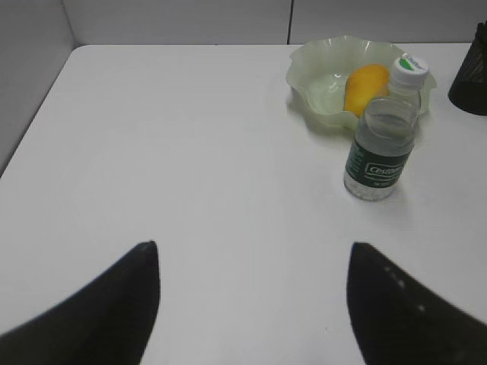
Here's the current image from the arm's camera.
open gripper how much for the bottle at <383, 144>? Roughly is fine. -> 5 centimetres wide.
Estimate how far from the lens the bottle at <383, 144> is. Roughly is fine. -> It's roughly 38 centimetres from the lens.
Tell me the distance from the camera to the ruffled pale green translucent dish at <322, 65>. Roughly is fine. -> 61 centimetres or so.
